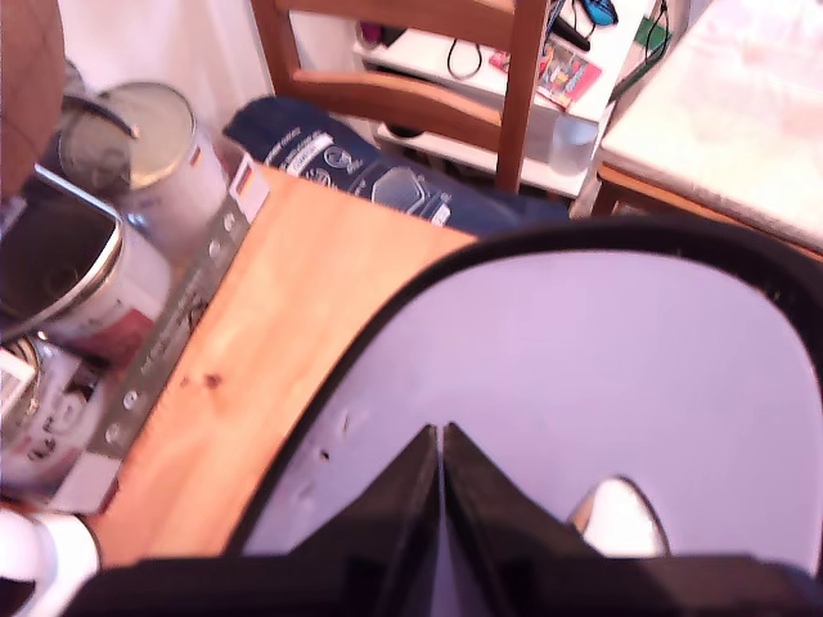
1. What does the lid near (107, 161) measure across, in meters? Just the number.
0.096
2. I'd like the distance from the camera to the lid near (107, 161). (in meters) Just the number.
0.407
